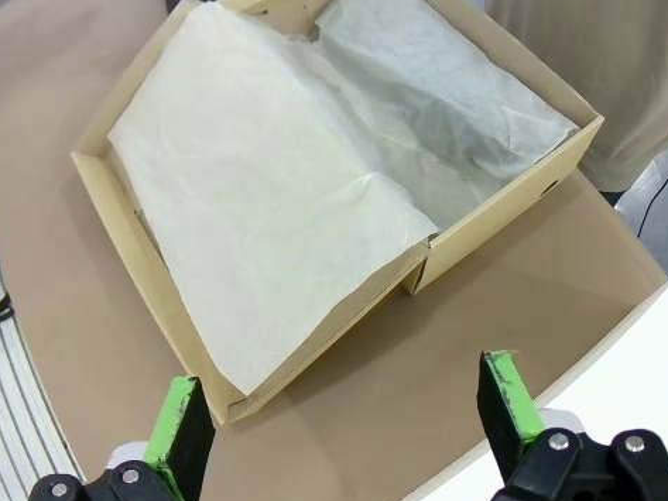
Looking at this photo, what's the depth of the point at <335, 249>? 38 cm.
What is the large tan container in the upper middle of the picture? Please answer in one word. Box
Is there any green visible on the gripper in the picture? Yes, there is green on the gripper's fingers.
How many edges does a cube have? A cube has twelve edges.
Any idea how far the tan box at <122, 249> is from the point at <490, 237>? 35 cm.
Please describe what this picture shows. Two gripper fingers with green tips are positioned near an open cardboard box lined with white tissue-like paper, which rests on a brown surface.
